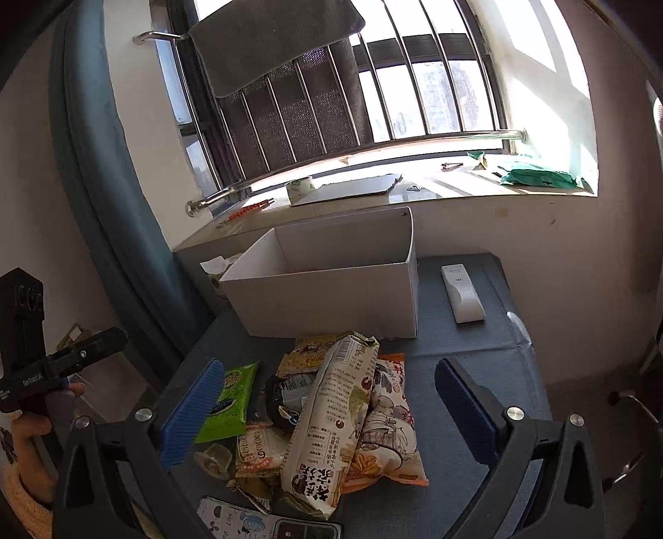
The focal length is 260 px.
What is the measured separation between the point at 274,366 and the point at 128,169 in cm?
68.5

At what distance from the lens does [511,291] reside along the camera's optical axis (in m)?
0.48

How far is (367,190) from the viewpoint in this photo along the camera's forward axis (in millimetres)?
590

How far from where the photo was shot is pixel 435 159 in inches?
31.44

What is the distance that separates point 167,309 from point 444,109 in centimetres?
110.5

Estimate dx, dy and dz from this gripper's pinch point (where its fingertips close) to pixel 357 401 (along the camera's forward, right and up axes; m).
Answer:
(0.080, 0.027, -0.065)

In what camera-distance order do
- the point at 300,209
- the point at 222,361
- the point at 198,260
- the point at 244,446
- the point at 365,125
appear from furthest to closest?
the point at 365,125, the point at 198,260, the point at 300,209, the point at 222,361, the point at 244,446

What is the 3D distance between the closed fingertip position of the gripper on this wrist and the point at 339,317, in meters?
0.22

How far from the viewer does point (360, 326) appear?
1.132 ft

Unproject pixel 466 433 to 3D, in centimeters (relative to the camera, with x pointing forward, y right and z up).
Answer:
(6.9, 5.0, -5.2)

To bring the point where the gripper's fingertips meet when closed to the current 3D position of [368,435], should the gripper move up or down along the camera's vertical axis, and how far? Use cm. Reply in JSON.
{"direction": "down", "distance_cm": 9.0}

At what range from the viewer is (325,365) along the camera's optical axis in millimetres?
228

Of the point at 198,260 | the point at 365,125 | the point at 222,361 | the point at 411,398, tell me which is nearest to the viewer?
the point at 411,398

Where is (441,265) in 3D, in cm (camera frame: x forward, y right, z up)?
(46.0, 22.4, 4.2)

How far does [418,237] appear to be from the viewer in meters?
0.48

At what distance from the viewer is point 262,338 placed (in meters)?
0.43

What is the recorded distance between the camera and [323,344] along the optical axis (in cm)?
32.8

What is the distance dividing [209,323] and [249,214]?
389 millimetres

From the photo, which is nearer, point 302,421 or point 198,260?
point 302,421

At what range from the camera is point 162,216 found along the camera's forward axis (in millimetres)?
719

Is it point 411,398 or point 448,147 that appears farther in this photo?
point 448,147

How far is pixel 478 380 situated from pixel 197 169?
1135 mm

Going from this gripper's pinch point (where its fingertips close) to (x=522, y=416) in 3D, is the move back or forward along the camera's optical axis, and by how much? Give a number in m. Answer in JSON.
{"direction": "back", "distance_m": 0.073}

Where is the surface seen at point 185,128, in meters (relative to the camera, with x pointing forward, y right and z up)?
(0.794, -0.590, 0.660)

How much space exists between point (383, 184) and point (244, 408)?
57.7 cm

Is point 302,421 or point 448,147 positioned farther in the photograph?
point 448,147

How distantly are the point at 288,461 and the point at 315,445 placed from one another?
3.3cm
